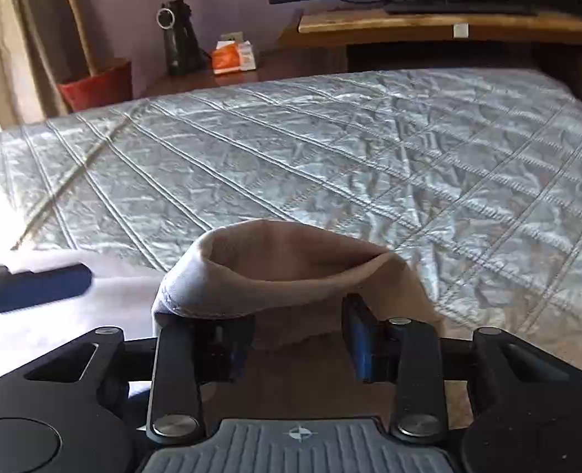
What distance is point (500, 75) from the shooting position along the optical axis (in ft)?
1.63

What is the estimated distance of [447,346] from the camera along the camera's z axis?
0.10 meters

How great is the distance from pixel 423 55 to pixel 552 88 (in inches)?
22.08

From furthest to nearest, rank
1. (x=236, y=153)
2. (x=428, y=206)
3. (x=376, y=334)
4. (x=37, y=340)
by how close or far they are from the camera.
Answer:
1. (x=236, y=153)
2. (x=428, y=206)
3. (x=37, y=340)
4. (x=376, y=334)

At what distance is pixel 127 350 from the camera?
0.09m

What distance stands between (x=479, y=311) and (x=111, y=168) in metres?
0.41

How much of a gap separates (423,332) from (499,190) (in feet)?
0.83

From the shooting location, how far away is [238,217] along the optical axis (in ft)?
1.07

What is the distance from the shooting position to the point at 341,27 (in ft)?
2.95

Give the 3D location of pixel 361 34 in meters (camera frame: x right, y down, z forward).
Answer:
(0.176, -0.501, 0.907)

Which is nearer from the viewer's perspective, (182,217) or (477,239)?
(477,239)

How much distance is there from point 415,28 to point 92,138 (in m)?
0.80

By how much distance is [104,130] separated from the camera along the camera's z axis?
54.7 centimetres

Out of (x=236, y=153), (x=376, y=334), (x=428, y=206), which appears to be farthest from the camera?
(x=236, y=153)

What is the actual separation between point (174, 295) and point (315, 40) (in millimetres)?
966

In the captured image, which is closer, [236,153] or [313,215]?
[313,215]

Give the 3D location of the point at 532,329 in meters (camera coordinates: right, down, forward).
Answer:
(0.137, 0.055, 0.197)

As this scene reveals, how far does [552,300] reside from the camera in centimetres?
20.8

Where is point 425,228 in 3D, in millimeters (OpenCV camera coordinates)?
(97, -5, 281)

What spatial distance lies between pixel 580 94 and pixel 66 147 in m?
1.31

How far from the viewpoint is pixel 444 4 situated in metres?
0.92

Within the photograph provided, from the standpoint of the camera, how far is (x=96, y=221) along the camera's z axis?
35.8cm

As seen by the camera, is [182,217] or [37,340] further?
[182,217]
